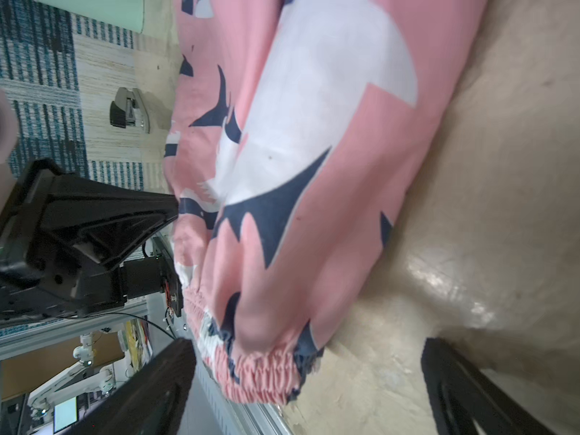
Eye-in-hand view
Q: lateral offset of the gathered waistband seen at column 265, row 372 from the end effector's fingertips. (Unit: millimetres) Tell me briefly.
Roughly 18mm left.
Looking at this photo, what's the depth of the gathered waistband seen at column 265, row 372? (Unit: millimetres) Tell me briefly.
Estimated at 100mm.
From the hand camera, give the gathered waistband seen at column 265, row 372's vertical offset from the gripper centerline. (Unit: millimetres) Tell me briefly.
A correction of 10mm down.
